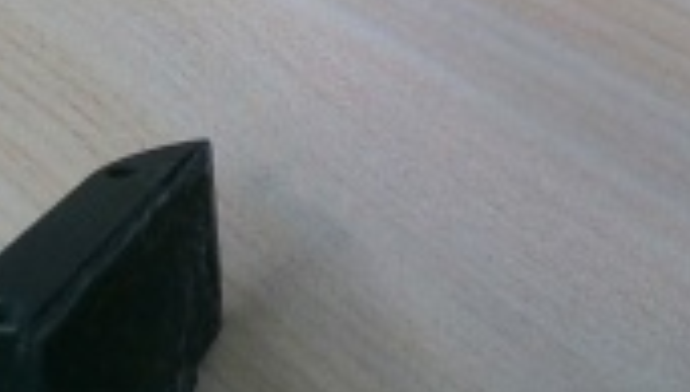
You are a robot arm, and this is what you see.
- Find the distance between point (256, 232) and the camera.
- 4.4 inches
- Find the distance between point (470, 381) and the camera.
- 4.0 inches
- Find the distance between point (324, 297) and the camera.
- 4.2 inches
